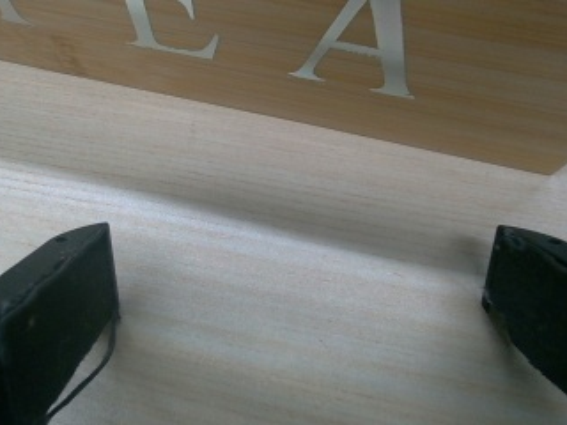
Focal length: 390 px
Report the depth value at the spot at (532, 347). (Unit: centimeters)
7.5 cm
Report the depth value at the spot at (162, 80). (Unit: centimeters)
11.9 cm
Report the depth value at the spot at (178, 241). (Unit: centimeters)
10.2 cm
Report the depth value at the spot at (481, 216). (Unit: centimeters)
10.9 cm
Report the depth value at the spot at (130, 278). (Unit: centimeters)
9.7 cm
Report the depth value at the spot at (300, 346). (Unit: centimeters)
9.2 cm
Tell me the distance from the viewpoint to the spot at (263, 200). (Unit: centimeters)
10.9 cm
